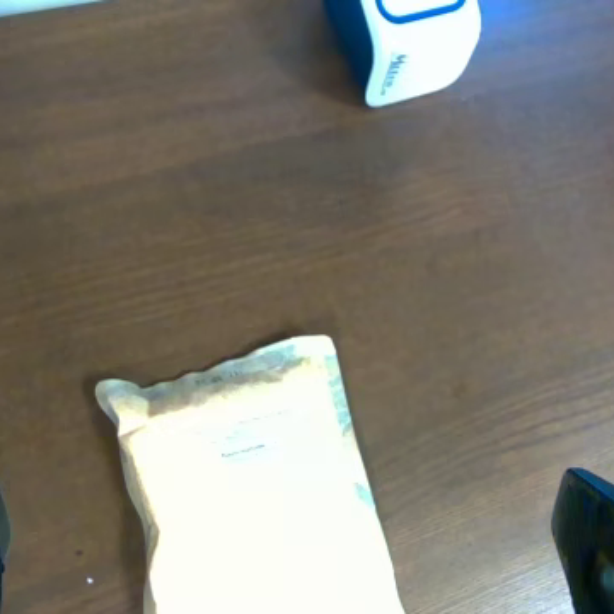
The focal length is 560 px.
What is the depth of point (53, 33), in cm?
40.7
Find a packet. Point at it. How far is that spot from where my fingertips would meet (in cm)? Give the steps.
Where the fingertips would meet: pixel (279, 503), depth ~ 9.5 cm
Packet: pixel (239, 451), depth ~ 32.7 cm
Ahead = object depth - fingertip depth = 32.7 - 9.5 = 23.2 cm
Right of the fingertips ~ -2.6 cm
Down from the fingertips ~ 5.1 cm
Distance = sqrt(ahead**2 + right**2 + down**2) = sqrt(23.2**2 + (-2.6)**2 + 5.1**2) = 23.9 cm
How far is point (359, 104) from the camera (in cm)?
43.2
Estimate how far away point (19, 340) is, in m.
0.35
